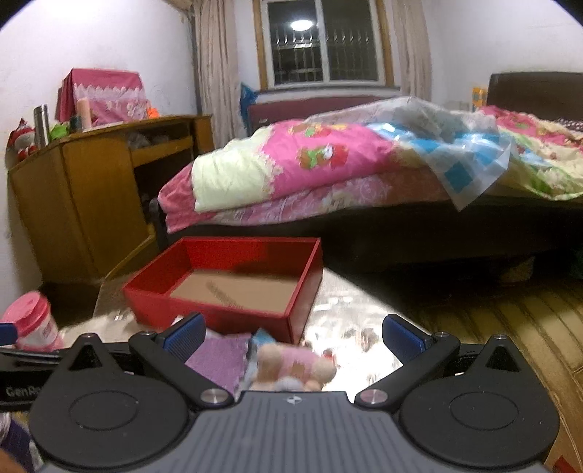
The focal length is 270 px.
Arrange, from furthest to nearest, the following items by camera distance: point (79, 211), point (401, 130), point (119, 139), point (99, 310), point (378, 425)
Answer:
1. point (119, 139)
2. point (79, 211)
3. point (401, 130)
4. point (99, 310)
5. point (378, 425)

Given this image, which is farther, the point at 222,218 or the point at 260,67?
the point at 260,67

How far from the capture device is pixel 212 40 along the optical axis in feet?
6.934

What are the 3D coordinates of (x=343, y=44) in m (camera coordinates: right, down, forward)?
(0.582, -2.436, 2.427)

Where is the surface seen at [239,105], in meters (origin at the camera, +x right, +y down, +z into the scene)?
(-0.561, -1.546, 2.504)

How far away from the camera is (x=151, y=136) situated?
112.3cm

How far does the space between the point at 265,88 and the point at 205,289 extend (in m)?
2.859

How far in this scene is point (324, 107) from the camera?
97.63 inches

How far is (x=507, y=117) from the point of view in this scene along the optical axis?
3.735 ft

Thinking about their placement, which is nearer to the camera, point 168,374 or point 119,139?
point 168,374

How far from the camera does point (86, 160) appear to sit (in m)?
0.664

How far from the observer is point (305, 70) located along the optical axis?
2.620 meters

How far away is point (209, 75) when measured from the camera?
2.286 metres

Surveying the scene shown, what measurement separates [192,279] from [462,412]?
511 millimetres

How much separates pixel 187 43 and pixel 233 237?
9.291ft

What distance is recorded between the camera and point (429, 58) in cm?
220.6

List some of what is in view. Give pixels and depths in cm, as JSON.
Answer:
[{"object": "doll", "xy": [291, 365], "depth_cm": 23.1}]

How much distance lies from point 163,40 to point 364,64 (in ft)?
7.169
